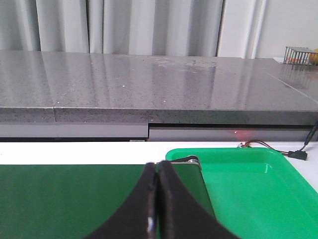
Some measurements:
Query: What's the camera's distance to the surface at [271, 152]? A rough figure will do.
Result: About 55 centimetres
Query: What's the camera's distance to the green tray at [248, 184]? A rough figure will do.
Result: About 49 centimetres
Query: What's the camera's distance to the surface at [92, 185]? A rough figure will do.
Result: About 37 centimetres
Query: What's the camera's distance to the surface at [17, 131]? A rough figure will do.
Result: About 59 centimetres
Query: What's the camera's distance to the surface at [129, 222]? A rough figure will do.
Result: About 7 centimetres
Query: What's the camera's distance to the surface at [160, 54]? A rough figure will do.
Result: About 116 centimetres
